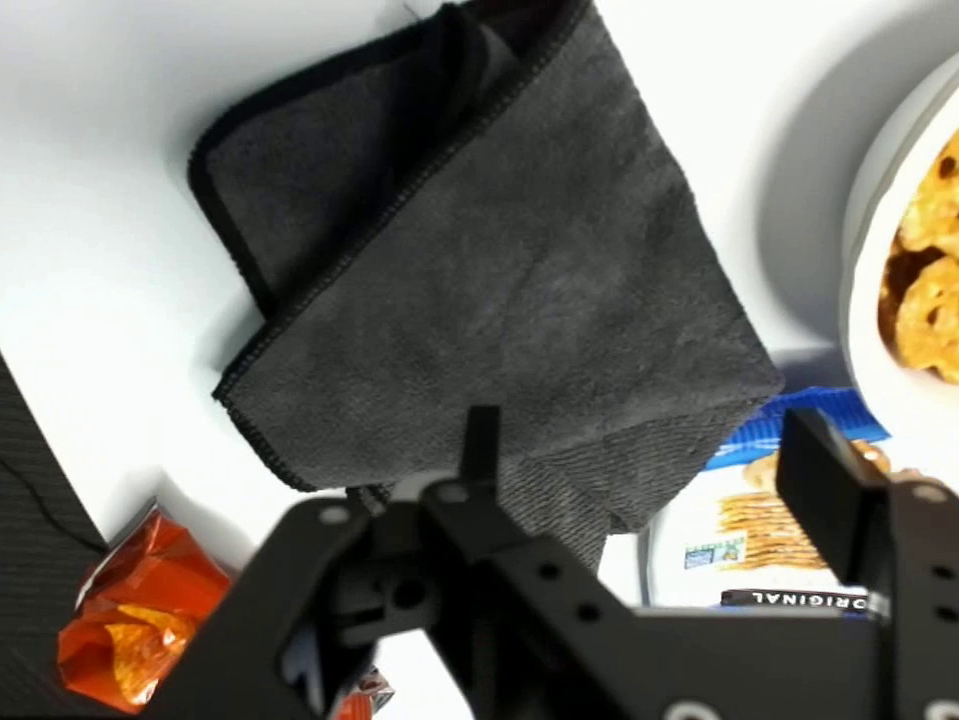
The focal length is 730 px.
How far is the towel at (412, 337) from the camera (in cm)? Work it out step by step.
True span ≈ 16.6 cm
Edge pixels: (234, 422), (694, 203)
Apparent span = √((694 − 234)² + (422 − 203)²) = 509 px
Depth = focal length × true span ÷ apparent span = 730 × 16.6 ÷ 509 = 23.8 cm
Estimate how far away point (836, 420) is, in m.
0.258
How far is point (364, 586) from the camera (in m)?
0.112
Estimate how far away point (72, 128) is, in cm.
21.2
